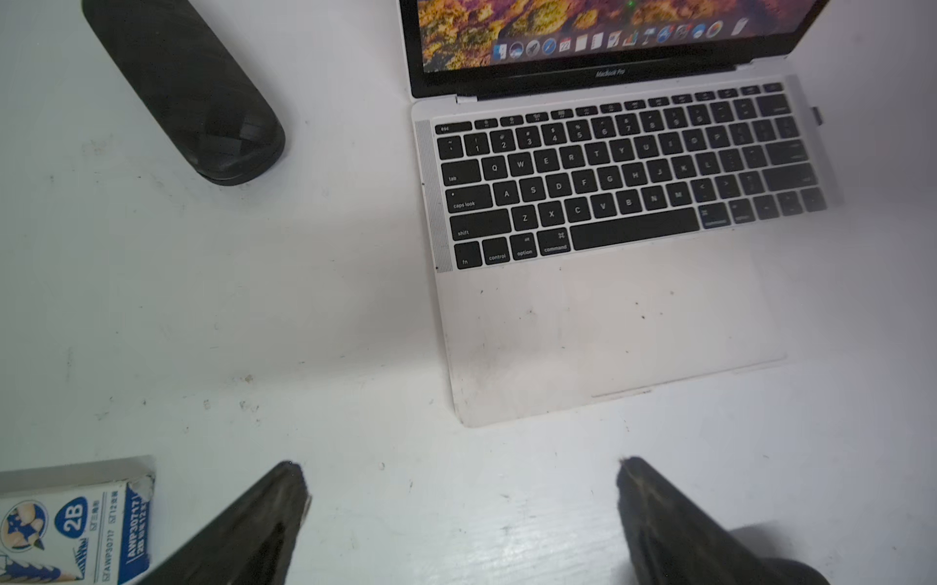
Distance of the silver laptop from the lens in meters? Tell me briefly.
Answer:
0.234m.
